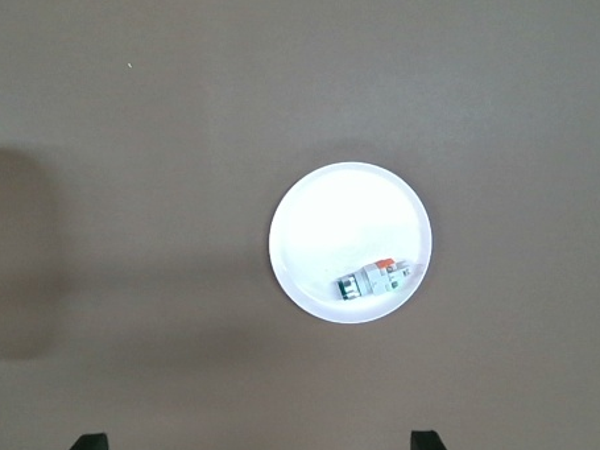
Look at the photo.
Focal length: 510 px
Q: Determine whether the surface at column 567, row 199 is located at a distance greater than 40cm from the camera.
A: Yep
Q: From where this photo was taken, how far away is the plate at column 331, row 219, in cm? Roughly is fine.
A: It's 59cm away.
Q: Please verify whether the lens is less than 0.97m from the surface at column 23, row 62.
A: Yep
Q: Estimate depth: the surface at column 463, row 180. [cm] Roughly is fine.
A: I'd estimate 59cm.
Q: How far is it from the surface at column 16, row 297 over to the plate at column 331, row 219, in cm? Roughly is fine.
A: It comes to 39cm.
